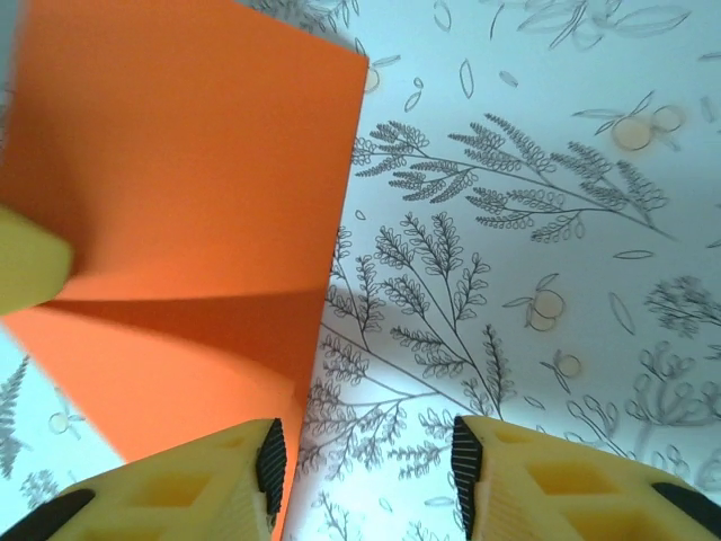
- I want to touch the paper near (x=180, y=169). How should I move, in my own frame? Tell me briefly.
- 57 millimetres to the left, 42 millimetres up and 67 millimetres forward to get there.
